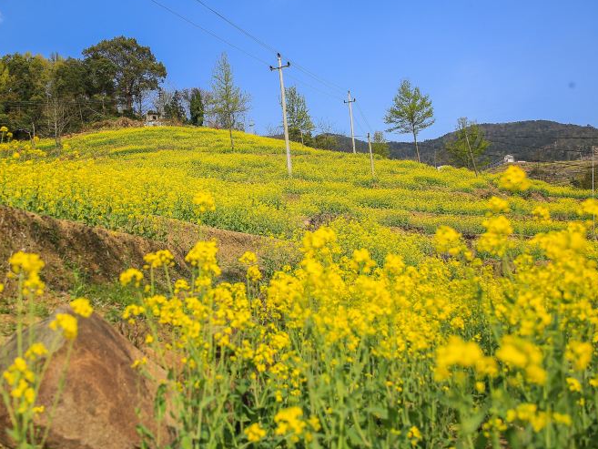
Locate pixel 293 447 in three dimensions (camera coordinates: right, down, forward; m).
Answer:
(-0.05, 1.45, 3.18)

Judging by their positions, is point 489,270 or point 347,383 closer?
point 347,383

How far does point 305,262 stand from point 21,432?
204cm

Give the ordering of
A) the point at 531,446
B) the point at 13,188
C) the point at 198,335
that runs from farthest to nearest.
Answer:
the point at 13,188 → the point at 198,335 → the point at 531,446

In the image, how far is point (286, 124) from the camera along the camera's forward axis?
26117 mm

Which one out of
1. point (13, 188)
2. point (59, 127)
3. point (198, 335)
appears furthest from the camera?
point (59, 127)

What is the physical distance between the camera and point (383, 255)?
12.4 metres

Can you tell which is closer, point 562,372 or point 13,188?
point 562,372

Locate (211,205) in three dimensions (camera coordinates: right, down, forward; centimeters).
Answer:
(-77, -17, 400)

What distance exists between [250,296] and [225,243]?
6046 millimetres

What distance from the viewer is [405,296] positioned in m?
4.52

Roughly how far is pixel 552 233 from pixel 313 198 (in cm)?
1752

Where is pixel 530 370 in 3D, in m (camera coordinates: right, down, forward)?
(0.83, 0.53, 1.86)

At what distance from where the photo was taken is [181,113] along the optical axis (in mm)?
68103

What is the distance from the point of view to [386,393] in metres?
3.51

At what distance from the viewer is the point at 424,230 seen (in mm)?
18566

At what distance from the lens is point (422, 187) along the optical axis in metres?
29.3

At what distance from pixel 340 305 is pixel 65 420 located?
89.0 inches

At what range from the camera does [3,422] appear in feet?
11.3

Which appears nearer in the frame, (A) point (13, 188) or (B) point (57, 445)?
(B) point (57, 445)

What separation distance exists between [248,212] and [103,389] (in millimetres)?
11802

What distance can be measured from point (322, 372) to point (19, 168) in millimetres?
8376

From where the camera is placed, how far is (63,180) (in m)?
9.34
